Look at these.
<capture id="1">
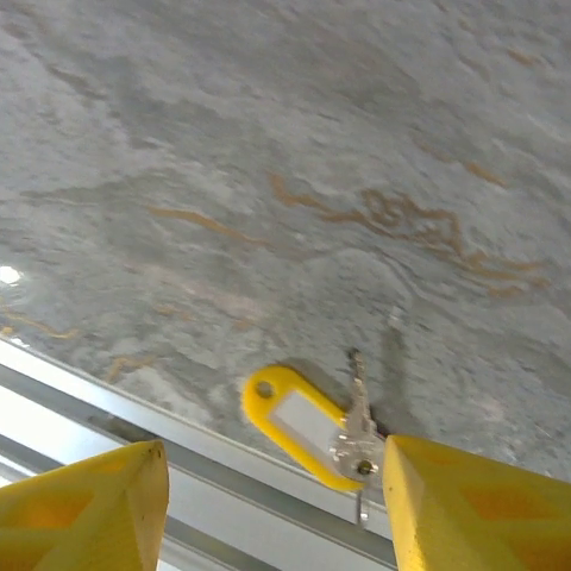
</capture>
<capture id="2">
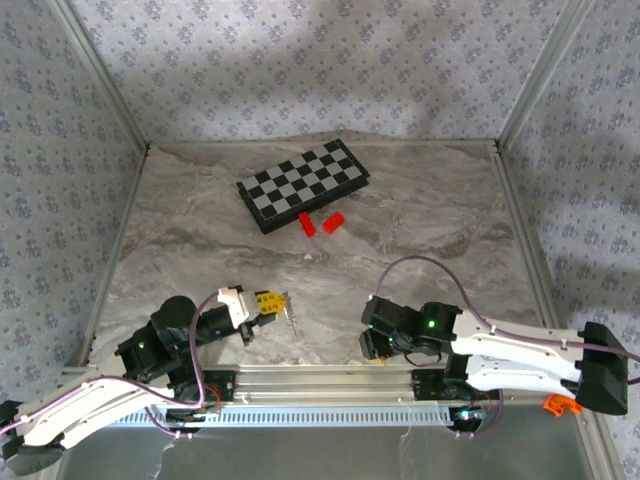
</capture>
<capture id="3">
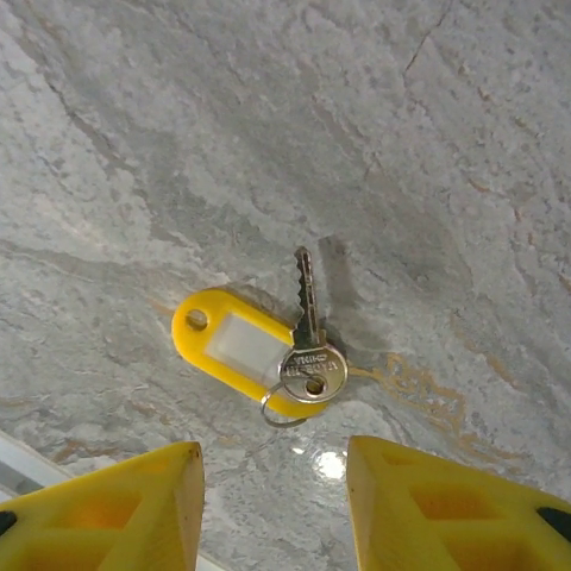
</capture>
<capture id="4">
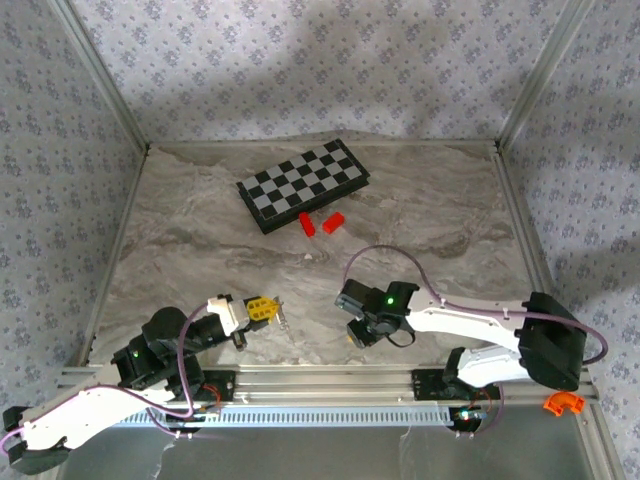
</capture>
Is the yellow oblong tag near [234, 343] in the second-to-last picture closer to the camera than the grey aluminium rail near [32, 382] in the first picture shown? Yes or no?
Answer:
yes
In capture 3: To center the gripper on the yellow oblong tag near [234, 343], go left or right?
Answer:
left
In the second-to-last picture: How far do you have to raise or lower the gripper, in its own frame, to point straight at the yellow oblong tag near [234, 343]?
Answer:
up: 0.003 m
